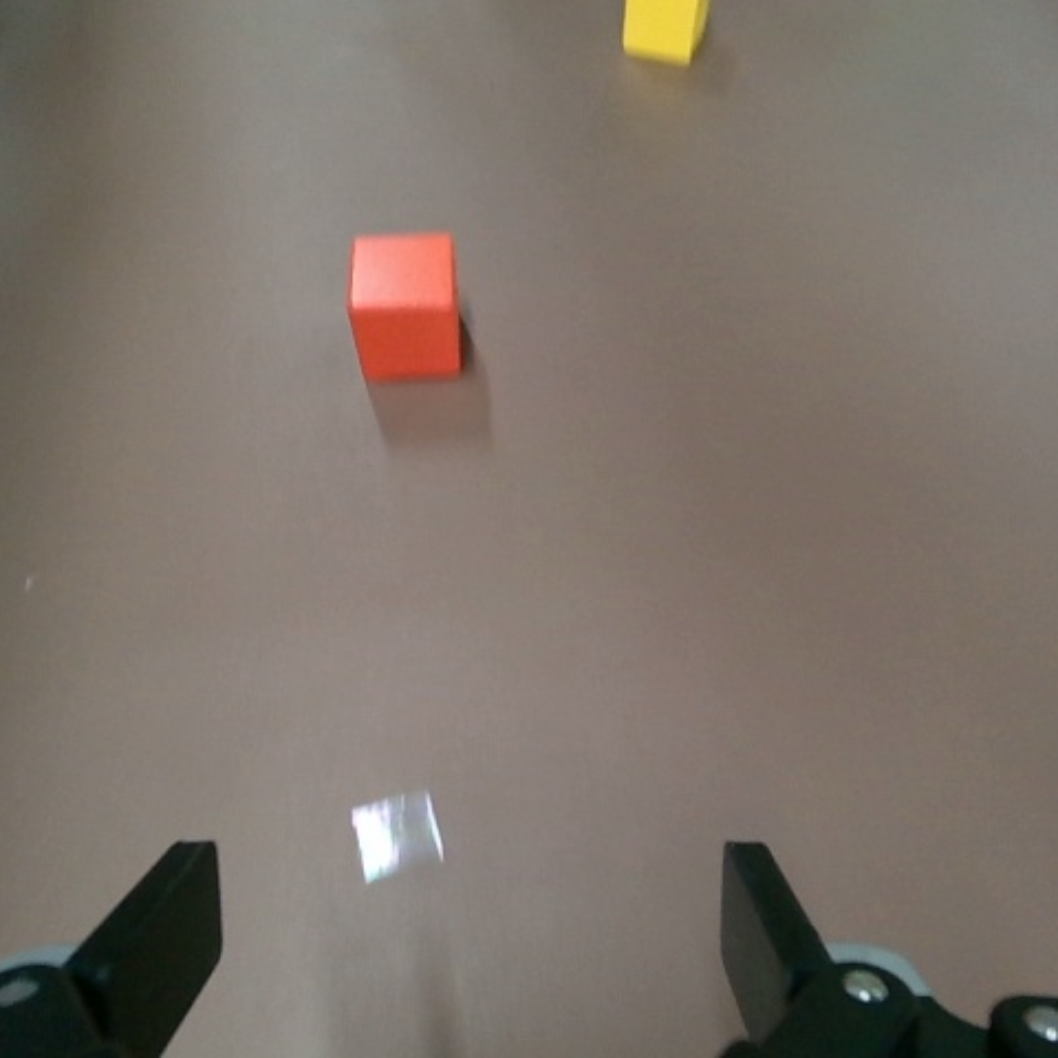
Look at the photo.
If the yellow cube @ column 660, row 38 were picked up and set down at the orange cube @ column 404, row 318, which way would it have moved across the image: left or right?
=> Left.
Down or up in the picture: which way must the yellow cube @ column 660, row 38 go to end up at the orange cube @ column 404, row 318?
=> Down.
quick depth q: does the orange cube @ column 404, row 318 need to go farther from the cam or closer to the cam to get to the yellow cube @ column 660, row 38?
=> Farther.
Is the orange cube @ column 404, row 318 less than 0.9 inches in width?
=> No.
